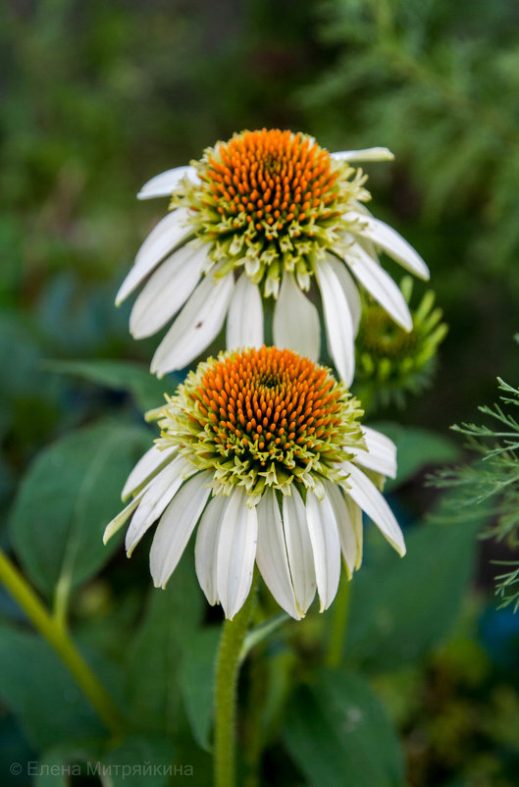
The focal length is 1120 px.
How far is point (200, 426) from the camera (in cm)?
22.9
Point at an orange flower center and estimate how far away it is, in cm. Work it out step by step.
Pixel: (269, 401)
Edges: (194, 393), (339, 409)
Span in the image = sqrt((339 - 194)^2 + (409 - 393)^2) = 146 px
Real span: about 2.9 cm
Depth = focal length * real span / span in the image = 1120 * 2.9 / 146 = 22.2 cm
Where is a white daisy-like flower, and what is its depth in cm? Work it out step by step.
Pixel: (263, 252)
Edges: (122, 285), (387, 226)
Span in the image = sqrt((387 - 122)^2 + (285 - 226)^2) = 271 px
Real span: about 6.1 cm
Depth = focal length * real span / span in the image = 1120 * 6.1 / 271 = 25.2 cm
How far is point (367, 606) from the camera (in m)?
0.343
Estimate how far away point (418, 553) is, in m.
0.347
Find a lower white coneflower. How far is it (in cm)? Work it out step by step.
Pixel: (260, 479)
Edges: (107, 526), (392, 446)
Span in the image = sqrt((392 - 107)^2 + (526 - 446)^2) = 296 px
Real span: about 5.9 cm
Depth = focal length * real span / span in the image = 1120 * 5.9 / 296 = 22.3 cm
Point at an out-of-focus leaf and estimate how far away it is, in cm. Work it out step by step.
Pixel: (163, 650)
Edges: (145, 728), (188, 546)
Span in the image = sqrt((188 - 145)^2 + (728 - 546)^2) = 187 px
Real span: about 5.1 cm
Depth = focal length * real span / span in the image = 1120 * 5.1 / 187 = 30.5 cm
